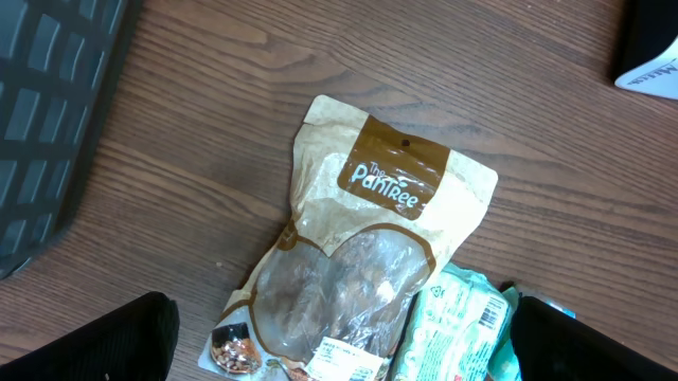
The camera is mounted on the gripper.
How far across, left or right, is the Pantree pouch at column 392, row 195 from the jaws?
A) 3.9 cm to the right
B) 3.9 cm to the left
A)

how far ahead along the gripper direction is the Pantree pouch at column 392, row 195
A) 7.3 cm
B) 3.5 cm
C) 32.5 cm
D) 15.4 cm
D)

